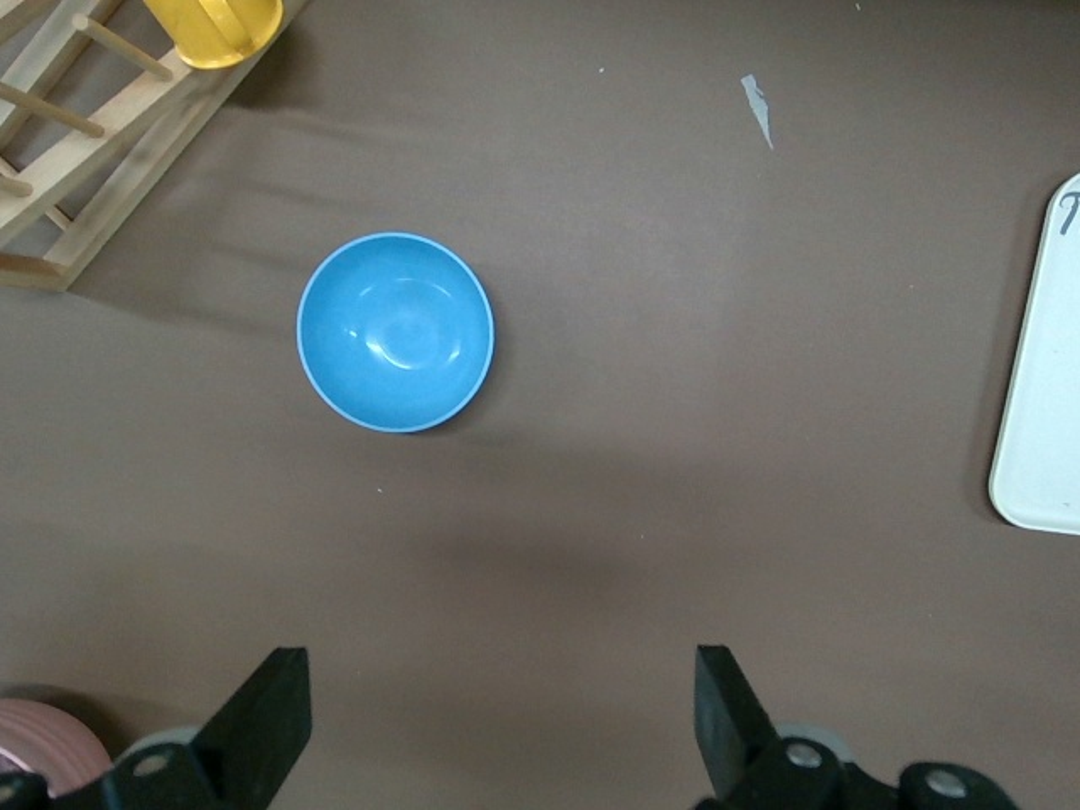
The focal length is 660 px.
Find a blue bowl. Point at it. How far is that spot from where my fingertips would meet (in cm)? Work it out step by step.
Where the fingertips would meet: at (504, 659), depth ≈ 16.4 cm
Blue bowl: at (395, 331), depth ≈ 48.4 cm
Forward = object depth − fingertip depth = 48.4 − 16.4 = 32.0 cm
Right of the fingertips ≈ -10.1 cm
Down from the fingertips ≈ -12.2 cm
Straight-line distance = √(forward² + right² + down²) = √(32.0² + (-10.1)² + (-12.2)²) = 35.7 cm
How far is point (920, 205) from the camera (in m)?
0.47
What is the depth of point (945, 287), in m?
0.48
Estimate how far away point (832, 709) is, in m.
0.52
